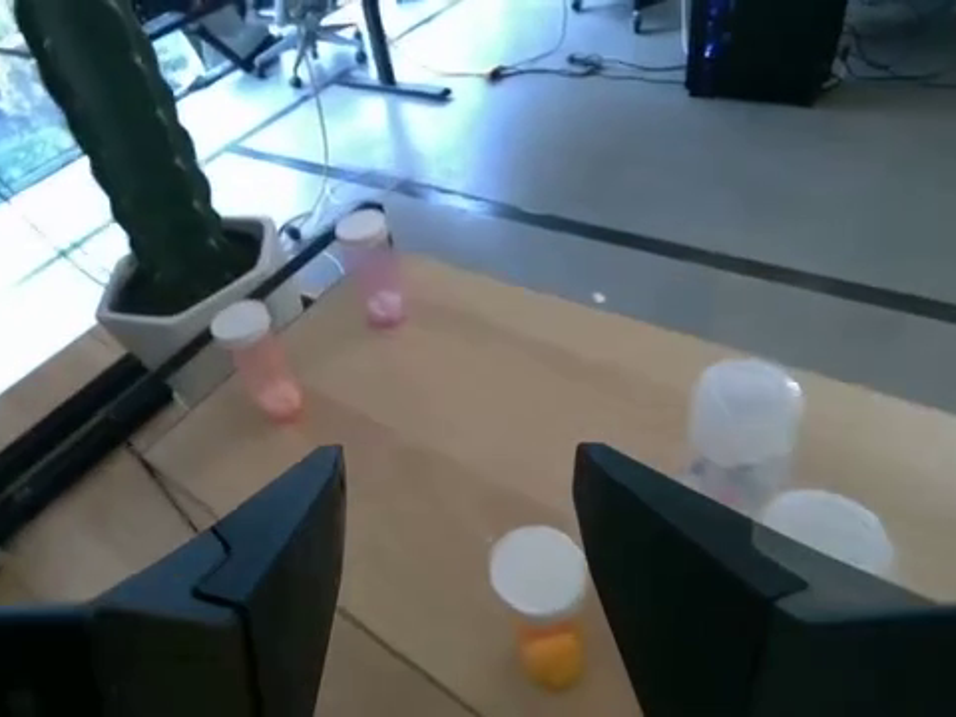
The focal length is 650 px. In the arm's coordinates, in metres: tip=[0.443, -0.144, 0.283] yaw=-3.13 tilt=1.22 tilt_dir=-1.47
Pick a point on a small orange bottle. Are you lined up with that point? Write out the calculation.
Small orange bottle: pixel (542, 596)
Going straight down, the gripper lands: below the picture
Offset right in the picture: about 0.006 m
Offset up in the picture: about 0.018 m
Picture right, in the arm's axes = (cos(yaw), sin(yaw)) = (cos(-3.13), sin(-3.13)) = (-1.000, -0.012)
Picture up, in the arm's axes = (-sin(yaw), cos(yaw)) = (0.012, -1.000)
Move = offset right * picture right + offset up * picture up = 0.006 * (-1.000, -0.012) + 0.018 * (0.012, -1.000) = (-0.006, -0.018) m
New position = tip + move = (0.443, -0.144) + (-0.006, -0.018) = (0.437, -0.162) m
Distance to move = sqrt((-0.006)^2 + (-0.018)^2) = 0.019 m
Lined up (within 0.02 m)? 0.019 < 0.02, so yes
